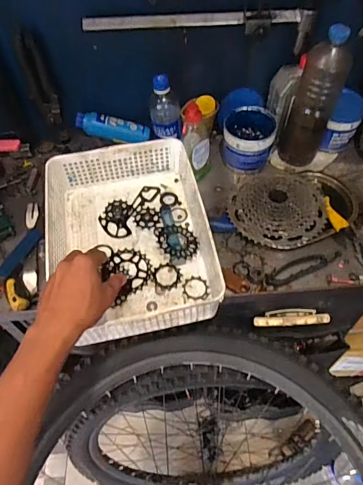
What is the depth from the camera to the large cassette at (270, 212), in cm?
68.9
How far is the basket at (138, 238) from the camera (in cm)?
62.1
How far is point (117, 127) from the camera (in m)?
0.774
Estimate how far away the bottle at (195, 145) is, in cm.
71.8
